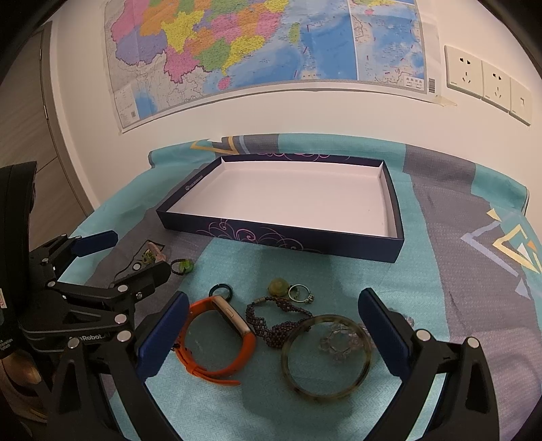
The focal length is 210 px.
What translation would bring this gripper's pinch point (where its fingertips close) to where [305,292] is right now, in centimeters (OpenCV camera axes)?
(2.7, 1.3, 4.1)

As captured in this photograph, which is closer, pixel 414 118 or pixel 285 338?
pixel 285 338

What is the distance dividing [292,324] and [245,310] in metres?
0.042

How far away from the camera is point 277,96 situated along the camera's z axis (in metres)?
0.348

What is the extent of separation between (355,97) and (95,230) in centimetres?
56.6

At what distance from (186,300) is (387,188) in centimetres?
26.8

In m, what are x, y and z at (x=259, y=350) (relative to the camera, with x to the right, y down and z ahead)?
(-0.010, 0.086, 0.136)

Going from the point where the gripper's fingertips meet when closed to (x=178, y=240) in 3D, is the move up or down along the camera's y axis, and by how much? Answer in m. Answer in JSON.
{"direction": "up", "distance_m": 0.029}

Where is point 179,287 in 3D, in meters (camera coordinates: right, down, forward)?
(-0.094, 0.054, 0.191)

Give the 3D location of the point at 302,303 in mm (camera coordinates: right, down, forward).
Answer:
(25, 56, 163)

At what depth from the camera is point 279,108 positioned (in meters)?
0.365

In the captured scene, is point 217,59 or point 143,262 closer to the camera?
point 143,262

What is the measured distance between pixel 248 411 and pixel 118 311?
104 mm

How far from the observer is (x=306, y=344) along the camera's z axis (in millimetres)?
135

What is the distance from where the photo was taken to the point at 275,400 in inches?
4.18

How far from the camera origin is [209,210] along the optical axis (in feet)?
0.933

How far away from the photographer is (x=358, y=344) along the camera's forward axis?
12.7 cm

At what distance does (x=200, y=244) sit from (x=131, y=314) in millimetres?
148

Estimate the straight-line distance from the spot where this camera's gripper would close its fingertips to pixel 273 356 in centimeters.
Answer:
5.2

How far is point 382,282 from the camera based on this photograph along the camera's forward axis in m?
0.163

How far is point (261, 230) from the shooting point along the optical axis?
0.205 m

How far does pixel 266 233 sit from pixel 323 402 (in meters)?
0.157

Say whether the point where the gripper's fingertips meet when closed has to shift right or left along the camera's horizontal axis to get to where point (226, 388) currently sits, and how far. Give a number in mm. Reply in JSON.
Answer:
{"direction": "left", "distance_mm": 33}

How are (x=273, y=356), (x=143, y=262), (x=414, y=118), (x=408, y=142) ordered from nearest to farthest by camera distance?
(x=273, y=356) < (x=143, y=262) < (x=414, y=118) < (x=408, y=142)

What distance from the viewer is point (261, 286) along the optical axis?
0.181 metres

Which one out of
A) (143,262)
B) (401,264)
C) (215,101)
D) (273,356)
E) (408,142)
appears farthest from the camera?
(215,101)

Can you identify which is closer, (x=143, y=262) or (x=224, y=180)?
(x=143, y=262)
